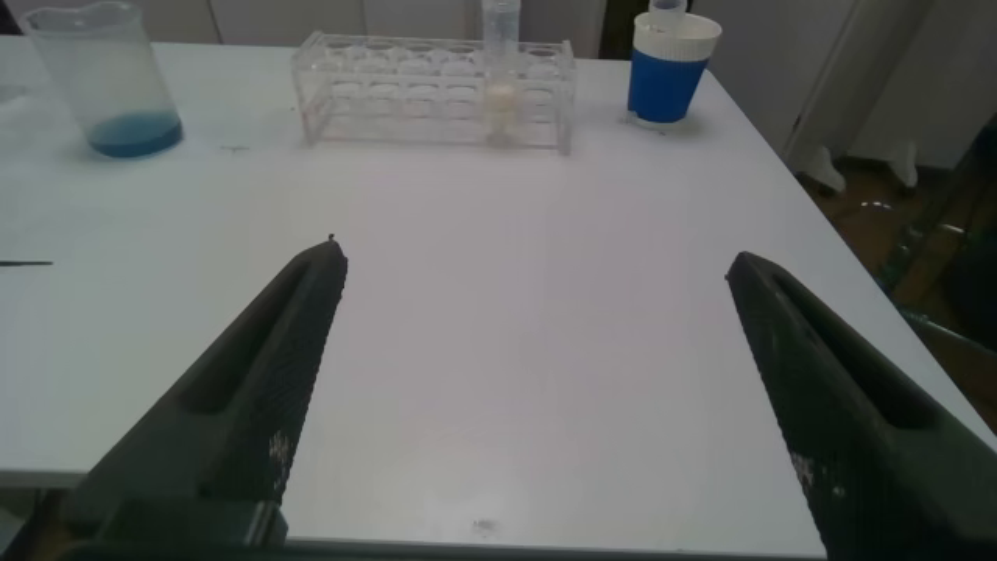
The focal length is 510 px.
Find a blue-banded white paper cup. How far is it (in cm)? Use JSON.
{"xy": [673, 53], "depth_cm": 44.3}
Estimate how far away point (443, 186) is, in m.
0.412
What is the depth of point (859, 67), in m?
1.455
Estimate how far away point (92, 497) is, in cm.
6.2
